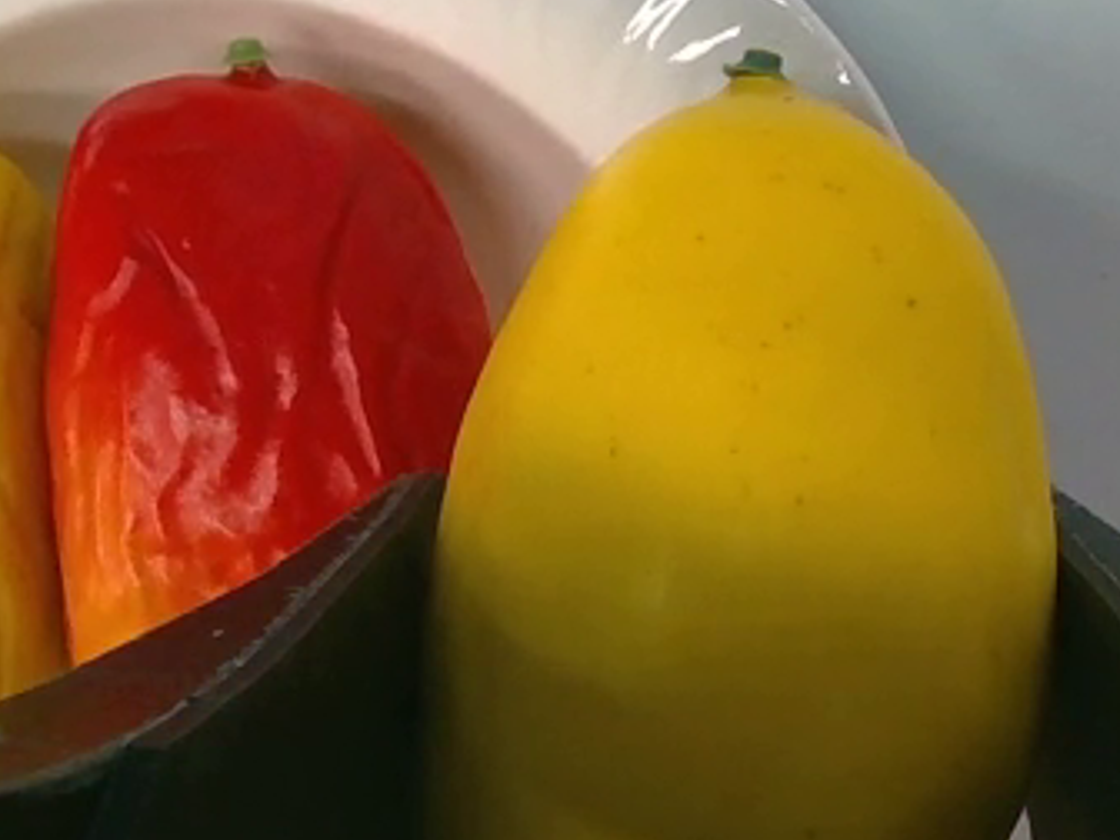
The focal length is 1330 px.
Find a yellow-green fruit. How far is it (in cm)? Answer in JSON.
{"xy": [751, 555], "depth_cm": 10.3}
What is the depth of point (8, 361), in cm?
15.7
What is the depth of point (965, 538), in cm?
10.8
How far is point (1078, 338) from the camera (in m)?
0.19
